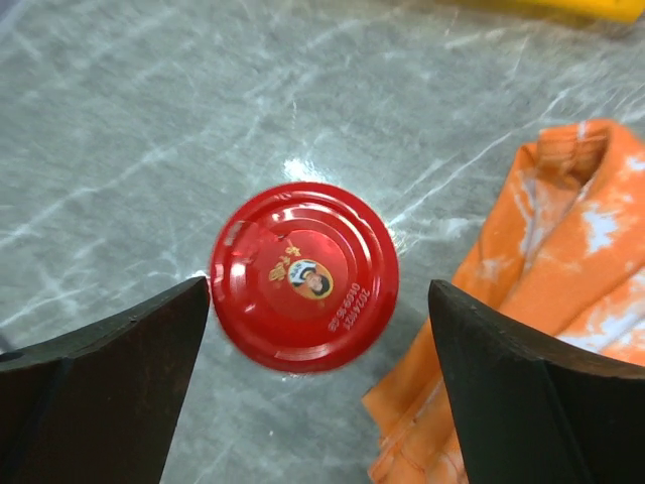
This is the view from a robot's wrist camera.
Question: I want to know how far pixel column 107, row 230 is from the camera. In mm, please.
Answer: Somewhere near 293 mm.

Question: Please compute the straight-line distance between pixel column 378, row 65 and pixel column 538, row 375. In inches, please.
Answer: Around 10.3 in, point to point.

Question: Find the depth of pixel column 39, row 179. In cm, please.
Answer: About 30.7 cm from the camera.

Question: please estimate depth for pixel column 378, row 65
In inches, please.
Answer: It's about 11.2 in away.

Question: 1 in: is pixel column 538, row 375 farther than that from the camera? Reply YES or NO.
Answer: YES.

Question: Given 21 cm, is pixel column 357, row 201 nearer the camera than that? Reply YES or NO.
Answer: YES.

